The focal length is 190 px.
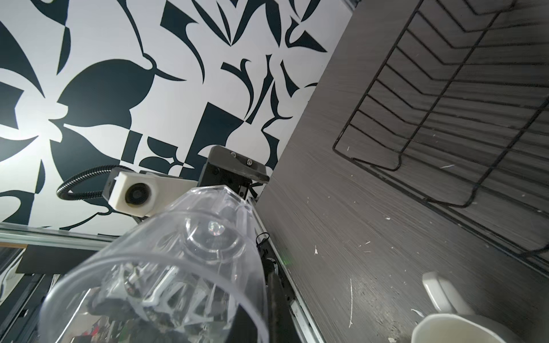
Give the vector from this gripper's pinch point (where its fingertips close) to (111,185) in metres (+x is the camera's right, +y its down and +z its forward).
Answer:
(-0.137, -0.040, 0.076)

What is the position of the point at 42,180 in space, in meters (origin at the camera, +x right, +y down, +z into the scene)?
(-0.595, 0.019, 0.515)

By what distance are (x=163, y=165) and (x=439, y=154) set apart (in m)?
0.670

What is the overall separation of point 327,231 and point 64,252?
80.9 centimetres

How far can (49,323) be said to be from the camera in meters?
0.067

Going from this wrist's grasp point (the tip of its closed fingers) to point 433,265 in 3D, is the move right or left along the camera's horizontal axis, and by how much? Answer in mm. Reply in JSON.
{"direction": "right", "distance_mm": 249}

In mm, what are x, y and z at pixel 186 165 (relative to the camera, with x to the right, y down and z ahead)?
(-255, -24, 634)

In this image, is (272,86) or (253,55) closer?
(253,55)

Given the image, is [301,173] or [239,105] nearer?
[301,173]

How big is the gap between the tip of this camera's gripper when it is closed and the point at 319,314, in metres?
0.405

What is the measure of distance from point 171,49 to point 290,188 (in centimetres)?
47.9

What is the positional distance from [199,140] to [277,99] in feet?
0.940

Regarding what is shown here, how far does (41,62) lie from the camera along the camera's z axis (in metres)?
0.428

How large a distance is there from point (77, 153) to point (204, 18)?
47.7cm

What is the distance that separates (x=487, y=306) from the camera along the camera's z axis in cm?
23.4

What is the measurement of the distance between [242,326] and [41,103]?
680 millimetres

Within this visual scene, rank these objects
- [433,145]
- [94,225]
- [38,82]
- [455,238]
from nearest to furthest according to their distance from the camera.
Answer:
[455,238] → [433,145] → [38,82] → [94,225]

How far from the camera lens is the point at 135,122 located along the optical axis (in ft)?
1.760

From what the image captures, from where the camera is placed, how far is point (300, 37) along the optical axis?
23.34 inches

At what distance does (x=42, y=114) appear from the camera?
46.2 centimetres

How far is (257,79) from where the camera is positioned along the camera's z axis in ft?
1.973

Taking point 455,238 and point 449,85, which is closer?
point 455,238

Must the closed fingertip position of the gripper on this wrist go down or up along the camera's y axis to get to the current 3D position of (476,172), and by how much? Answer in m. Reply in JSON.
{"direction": "up", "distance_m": 0.052}

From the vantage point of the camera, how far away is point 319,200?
0.486 meters

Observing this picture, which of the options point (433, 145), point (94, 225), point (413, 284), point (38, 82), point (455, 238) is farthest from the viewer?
point (94, 225)

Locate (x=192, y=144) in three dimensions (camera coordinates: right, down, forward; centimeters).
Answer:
(-22.8, -8.5, 61.3)

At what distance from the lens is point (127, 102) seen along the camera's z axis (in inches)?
20.14
